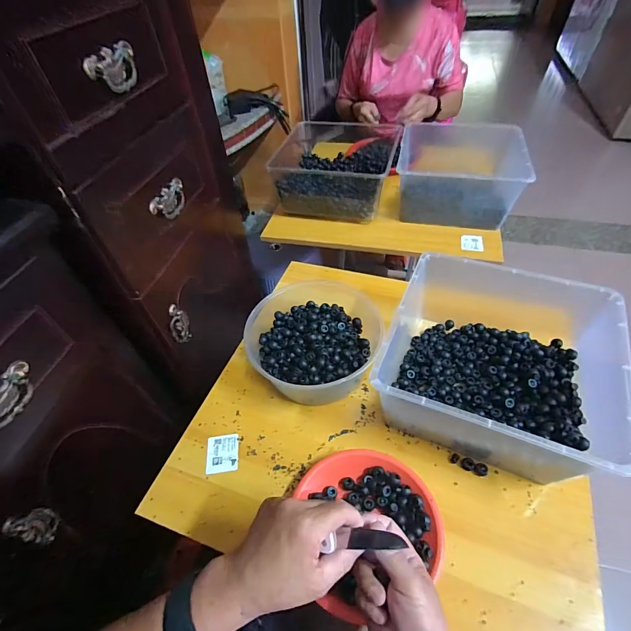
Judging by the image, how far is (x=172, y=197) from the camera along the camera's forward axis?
56.9 cm

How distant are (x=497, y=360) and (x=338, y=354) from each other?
27.3cm

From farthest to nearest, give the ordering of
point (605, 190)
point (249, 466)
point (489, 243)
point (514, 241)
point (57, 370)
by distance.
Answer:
point (605, 190)
point (514, 241)
point (489, 243)
point (249, 466)
point (57, 370)

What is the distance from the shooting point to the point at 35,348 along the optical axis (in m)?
0.415

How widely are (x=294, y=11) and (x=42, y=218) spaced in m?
1.283

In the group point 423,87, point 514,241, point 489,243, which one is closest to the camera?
point 489,243

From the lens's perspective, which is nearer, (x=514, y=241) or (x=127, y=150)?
(x=127, y=150)

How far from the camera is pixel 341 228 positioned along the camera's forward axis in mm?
952

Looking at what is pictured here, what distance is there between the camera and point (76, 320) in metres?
0.457

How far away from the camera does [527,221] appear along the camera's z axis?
153.8 cm

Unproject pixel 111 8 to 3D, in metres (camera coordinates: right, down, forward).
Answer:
(-0.239, -0.357, 0.431)

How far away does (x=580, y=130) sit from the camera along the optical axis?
7.073 feet

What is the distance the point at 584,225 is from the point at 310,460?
5.271 feet

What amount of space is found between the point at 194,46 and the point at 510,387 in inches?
28.80

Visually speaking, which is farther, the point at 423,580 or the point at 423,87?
the point at 423,87

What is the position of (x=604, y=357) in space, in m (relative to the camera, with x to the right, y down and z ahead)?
(0.405, 0.061, 0.480)

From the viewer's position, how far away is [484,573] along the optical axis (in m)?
0.408

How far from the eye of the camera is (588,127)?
209.1cm

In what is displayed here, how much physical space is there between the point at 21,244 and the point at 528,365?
0.710 meters

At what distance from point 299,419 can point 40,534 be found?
39.1cm

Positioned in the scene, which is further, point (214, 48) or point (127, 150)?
point (214, 48)

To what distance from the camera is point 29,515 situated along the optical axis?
440 millimetres

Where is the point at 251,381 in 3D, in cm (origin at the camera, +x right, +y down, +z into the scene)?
(-11.6, 12.2, 62.3)
